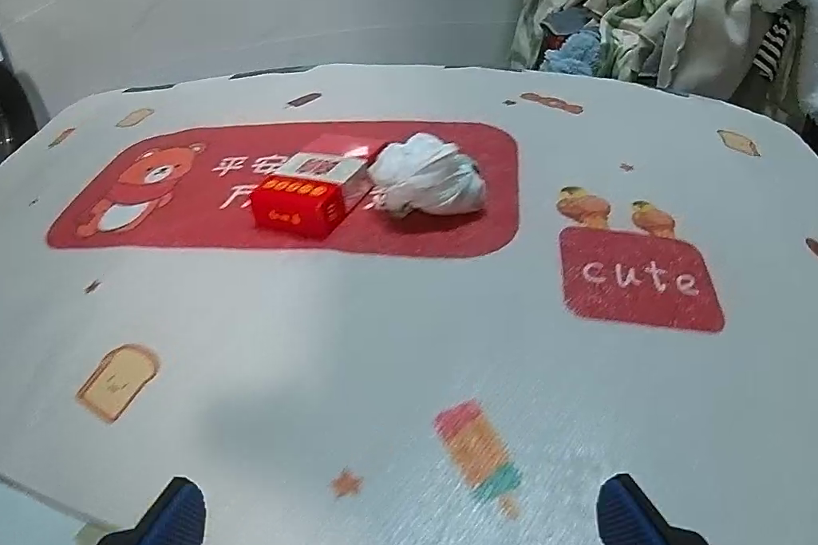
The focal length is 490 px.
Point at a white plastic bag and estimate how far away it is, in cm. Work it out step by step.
Pixel: (426, 175)
Endpoints: (370, 174), (478, 173)
Size in the image = sqrt((478 - 370)^2 + (174 - 173)^2) = 108 px
Real size ≈ 6.3 cm
Distance from the camera = focal length * real size / size in the image = 490 * 6.3 / 108 = 28.6 cm
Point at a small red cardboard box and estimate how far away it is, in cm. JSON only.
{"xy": [311, 193], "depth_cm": 27.8}
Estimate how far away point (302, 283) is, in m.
0.263
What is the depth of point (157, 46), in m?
0.958
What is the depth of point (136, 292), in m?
0.271
